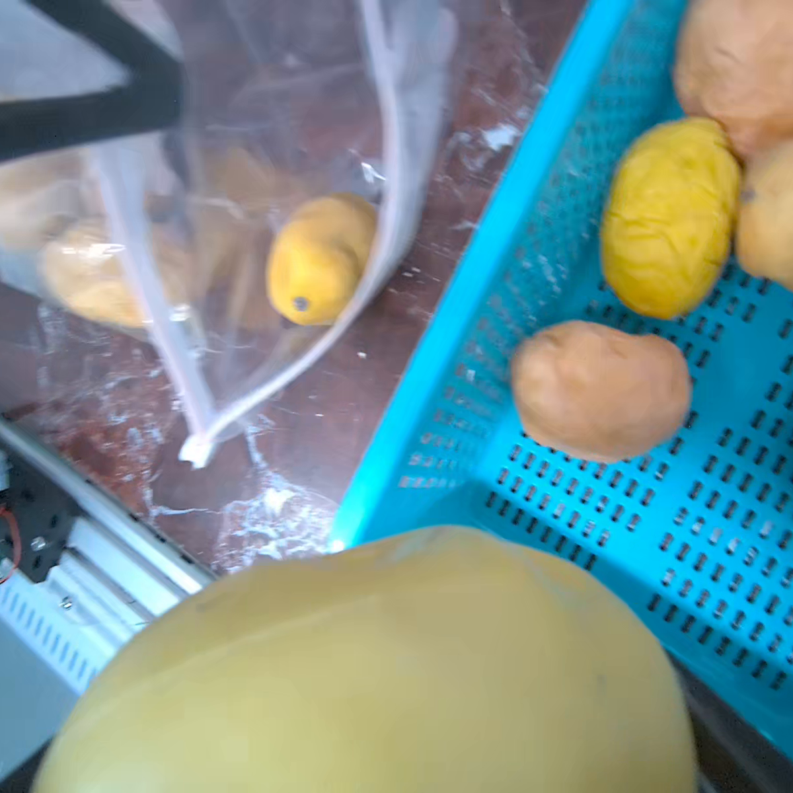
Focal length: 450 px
Suppose someone pokes the yellow potato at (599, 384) so it slides right in the picture; does it go away from the centre or toward the centre of the frame?
[1] toward the centre
[2] away from the centre
[2] away from the centre
If the arm reached for the image centre instead of the yellow potato, which way would it need to shift to reach the yellow potato, left or right?
[1] right
[2] left
[1] right
